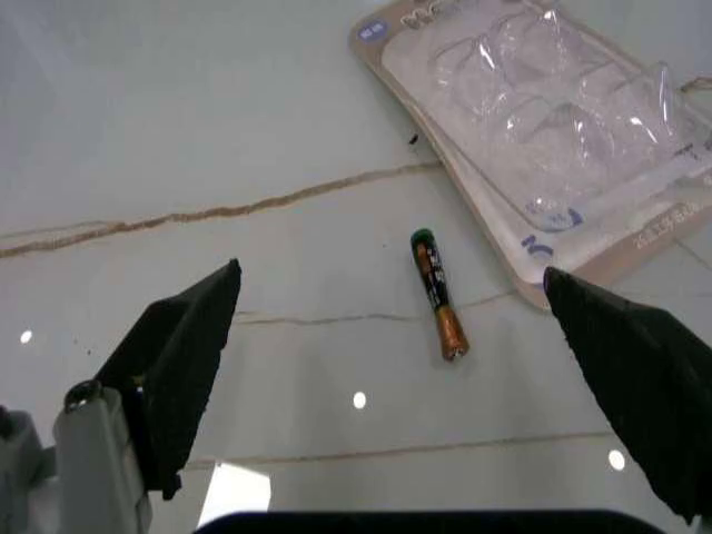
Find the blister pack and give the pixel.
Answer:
(545, 156)

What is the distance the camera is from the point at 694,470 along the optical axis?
2.71 inches

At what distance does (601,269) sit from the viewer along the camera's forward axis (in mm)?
146

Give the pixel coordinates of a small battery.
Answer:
[435,294]

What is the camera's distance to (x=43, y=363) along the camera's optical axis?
0.165 metres

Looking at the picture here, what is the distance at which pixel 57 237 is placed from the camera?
0.199m

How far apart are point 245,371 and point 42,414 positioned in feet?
0.291

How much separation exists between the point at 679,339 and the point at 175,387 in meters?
0.112

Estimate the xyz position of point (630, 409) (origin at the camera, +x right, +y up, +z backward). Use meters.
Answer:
(0.066, -0.025, -0.085)

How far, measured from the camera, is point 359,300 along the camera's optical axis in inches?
6.24

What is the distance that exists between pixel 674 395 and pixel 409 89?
16.0cm

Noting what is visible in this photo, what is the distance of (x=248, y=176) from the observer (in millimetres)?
200

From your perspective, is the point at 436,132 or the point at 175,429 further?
the point at 436,132

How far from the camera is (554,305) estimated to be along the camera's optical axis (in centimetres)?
11.4

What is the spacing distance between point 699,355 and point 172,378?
0.372 ft

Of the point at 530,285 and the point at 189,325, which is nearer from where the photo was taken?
the point at 189,325

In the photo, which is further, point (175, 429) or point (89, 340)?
point (89, 340)

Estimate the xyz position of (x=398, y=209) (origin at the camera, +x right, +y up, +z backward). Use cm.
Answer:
(2.3, 2.2, -17.7)

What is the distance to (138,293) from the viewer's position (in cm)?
17.5
